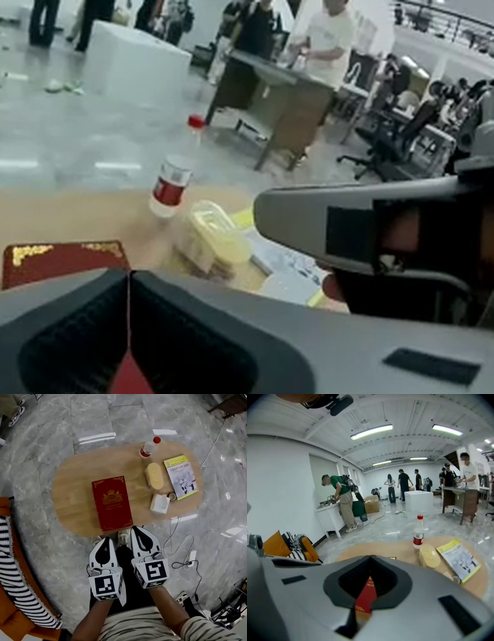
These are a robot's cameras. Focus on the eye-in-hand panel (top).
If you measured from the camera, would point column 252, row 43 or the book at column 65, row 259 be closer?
the book at column 65, row 259
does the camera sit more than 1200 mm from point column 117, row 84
yes
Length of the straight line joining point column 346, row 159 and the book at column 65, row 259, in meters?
3.707 m
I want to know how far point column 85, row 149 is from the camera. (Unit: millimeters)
1435 mm
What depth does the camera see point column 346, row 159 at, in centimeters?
370.9 cm
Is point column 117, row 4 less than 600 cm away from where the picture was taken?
yes
